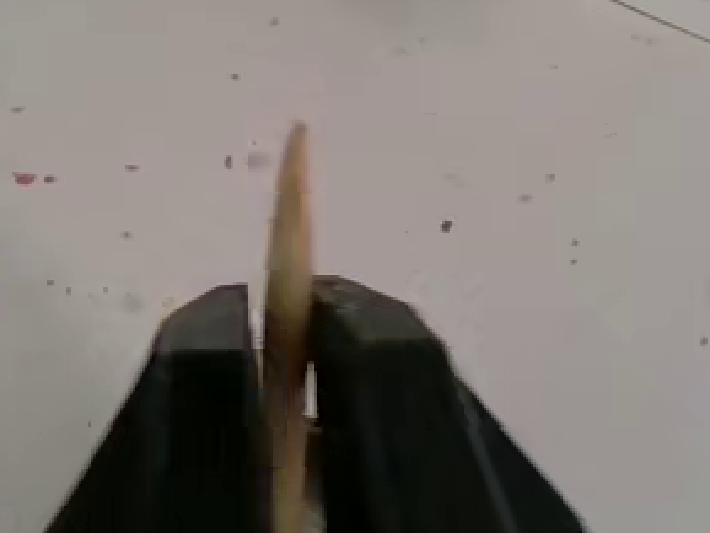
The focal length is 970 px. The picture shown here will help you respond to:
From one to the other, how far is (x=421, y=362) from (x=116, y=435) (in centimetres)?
2.4

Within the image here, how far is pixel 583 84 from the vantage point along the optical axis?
249mm

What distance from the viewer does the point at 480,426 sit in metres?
0.07

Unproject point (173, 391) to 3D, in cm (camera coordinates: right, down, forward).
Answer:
(-1.4, 0.9, 7.2)

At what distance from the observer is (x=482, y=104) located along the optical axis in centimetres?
24.2

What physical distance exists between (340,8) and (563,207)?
7.5cm

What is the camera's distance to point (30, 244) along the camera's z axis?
0.687ft

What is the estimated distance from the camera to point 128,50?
0.23m

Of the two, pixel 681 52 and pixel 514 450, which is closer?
pixel 514 450

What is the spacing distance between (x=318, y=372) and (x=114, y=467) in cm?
2.1

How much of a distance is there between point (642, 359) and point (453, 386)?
0.15 metres

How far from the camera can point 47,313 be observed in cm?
20.4

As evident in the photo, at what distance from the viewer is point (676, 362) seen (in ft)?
0.72

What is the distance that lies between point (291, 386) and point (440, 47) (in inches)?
6.72

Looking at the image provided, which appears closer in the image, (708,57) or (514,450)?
(514,450)

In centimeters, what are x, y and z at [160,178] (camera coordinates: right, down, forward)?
(-4.5, -2.1, 22.1)

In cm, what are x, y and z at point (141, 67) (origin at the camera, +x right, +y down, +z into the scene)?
(-5.2, -4.9, 23.2)

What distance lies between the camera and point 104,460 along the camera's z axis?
0.226 feet

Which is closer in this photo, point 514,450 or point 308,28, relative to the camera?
point 514,450

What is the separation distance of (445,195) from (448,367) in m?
0.16

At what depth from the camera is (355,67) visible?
24.1 cm
